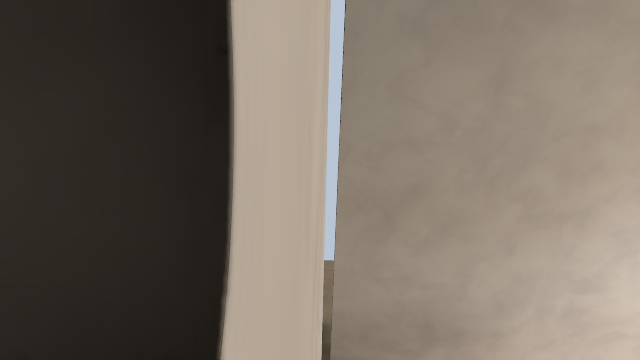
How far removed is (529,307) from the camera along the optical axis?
220.3cm

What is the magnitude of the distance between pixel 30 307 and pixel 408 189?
1758 millimetres

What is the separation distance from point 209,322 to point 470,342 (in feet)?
7.754

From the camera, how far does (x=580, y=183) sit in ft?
5.855

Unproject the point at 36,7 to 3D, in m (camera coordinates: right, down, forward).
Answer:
(-0.081, -0.049, 0.125)

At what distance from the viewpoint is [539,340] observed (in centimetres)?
234.4

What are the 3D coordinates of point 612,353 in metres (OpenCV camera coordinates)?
(1.595, 0.946, 2.388)

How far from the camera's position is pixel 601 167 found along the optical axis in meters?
1.740

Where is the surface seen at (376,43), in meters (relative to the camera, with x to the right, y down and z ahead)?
(0.193, -0.466, 1.494)

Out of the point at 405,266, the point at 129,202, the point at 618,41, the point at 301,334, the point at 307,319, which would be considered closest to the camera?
the point at 301,334

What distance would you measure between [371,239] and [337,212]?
8.59 inches

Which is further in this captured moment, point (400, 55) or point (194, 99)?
point (400, 55)

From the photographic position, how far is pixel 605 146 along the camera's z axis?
1.688 meters

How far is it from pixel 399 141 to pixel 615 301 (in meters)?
1.447

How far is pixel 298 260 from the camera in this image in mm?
70

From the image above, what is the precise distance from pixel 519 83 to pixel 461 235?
71.6 cm

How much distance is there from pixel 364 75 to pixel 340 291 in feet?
3.660

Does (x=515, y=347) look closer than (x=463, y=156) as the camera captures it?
No

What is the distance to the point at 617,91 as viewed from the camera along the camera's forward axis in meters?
1.564

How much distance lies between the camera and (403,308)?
2.234 m

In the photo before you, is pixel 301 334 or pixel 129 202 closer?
pixel 301 334

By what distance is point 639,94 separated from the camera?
1.568 m

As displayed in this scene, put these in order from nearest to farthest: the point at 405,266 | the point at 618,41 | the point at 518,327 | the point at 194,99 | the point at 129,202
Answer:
the point at 129,202 → the point at 194,99 → the point at 618,41 → the point at 405,266 → the point at 518,327
